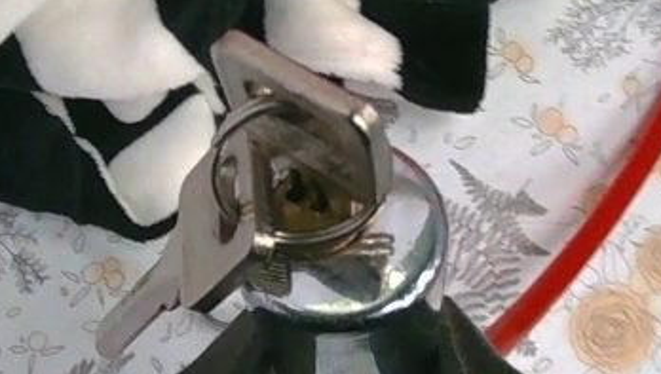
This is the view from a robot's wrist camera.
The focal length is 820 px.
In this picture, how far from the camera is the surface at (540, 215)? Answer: Close to 367 mm.
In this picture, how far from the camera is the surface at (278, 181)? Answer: Close to 109 mm.
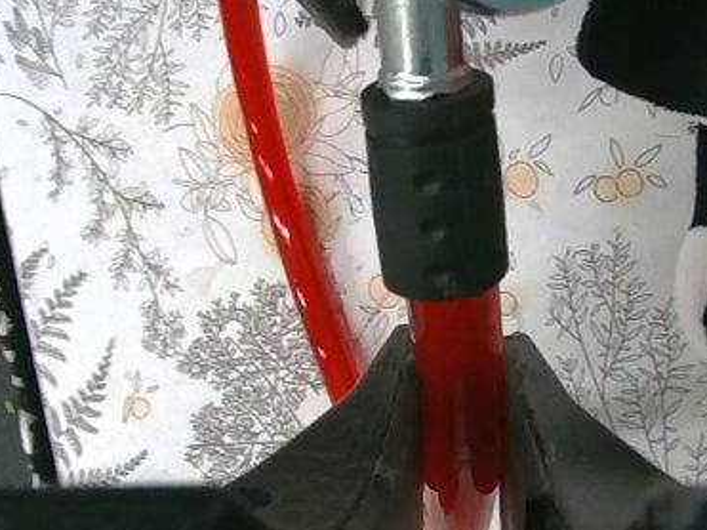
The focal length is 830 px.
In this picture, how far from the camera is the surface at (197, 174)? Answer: Close to 319 mm.
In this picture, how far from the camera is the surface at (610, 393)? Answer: Close to 264 mm.
